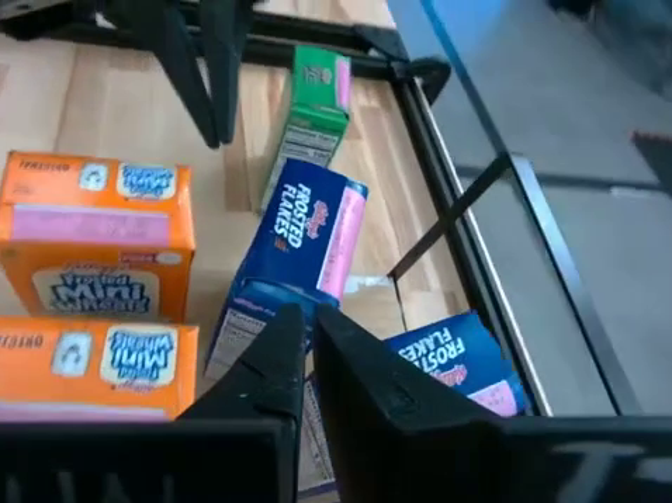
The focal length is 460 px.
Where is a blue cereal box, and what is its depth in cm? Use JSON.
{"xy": [295, 266], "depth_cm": 18.0}
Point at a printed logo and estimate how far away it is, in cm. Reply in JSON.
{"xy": [139, 346], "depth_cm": 14.5}
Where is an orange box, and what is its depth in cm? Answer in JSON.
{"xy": [93, 229], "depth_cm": 16.6}
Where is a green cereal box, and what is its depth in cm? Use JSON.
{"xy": [314, 107], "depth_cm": 30.2}
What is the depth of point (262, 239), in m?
0.19
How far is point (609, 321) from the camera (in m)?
1.59
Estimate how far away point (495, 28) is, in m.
2.57
